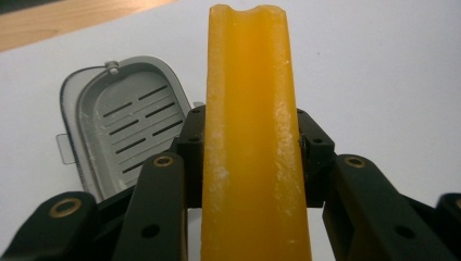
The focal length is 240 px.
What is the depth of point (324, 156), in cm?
7.9
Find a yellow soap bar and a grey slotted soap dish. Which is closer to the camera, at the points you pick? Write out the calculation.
Yellow soap bar: at (254, 231), depth: about 6.8 cm
Grey slotted soap dish: at (125, 111), depth: about 18.9 cm
Depths: 6.8 < 18.9
Closer to the camera: yellow soap bar
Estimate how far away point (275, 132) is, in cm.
8.0
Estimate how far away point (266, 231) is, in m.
0.07
